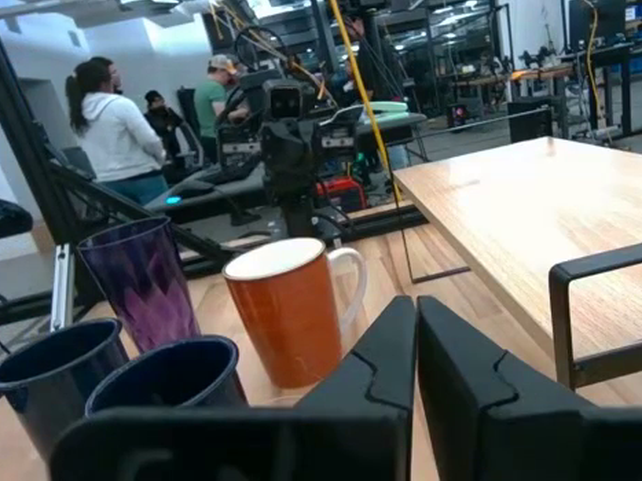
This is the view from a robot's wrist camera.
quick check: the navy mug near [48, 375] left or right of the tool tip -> left
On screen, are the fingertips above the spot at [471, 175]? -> no
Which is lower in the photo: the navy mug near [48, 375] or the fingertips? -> the navy mug near [48, 375]
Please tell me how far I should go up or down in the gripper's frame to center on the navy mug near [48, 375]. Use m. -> down by 0.164 m
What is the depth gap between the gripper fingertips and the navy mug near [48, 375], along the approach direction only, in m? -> approximately 0.184 m
